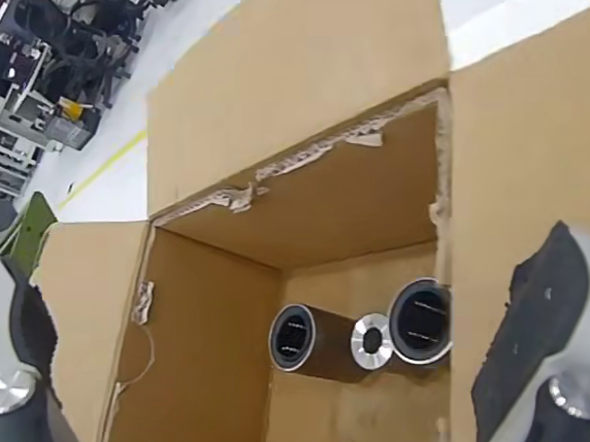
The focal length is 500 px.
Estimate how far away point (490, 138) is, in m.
0.180
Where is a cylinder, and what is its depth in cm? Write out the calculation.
Pixel: (308, 339)
Edge pixels: (313, 377), (325, 311)
Apparent size = √((325 - 313)² + (377 - 311)²) = 67 px
Physical size ≈ 4.8 cm
Distance = focal length · physical size / apparent size = 500 · 4.8 / 67 = 35.8 cm
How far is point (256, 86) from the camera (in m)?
0.314
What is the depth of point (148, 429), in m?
0.389
